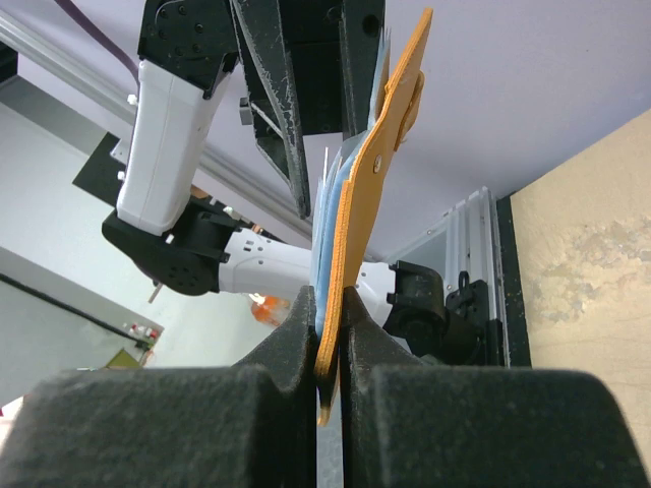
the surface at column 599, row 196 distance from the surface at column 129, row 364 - 105 inches
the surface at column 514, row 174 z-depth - 25 inches
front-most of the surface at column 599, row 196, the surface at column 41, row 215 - the surface at column 599, row 196
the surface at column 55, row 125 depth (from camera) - 106 inches
